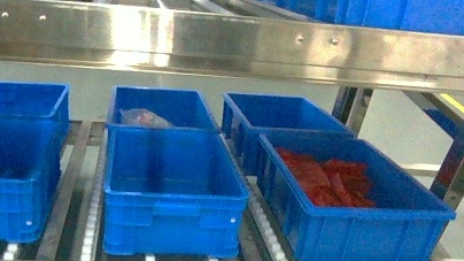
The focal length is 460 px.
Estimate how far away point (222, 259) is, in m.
1.121
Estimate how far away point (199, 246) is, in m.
1.085
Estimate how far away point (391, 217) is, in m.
1.006
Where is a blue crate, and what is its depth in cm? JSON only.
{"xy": [163, 171], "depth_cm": 142.5}
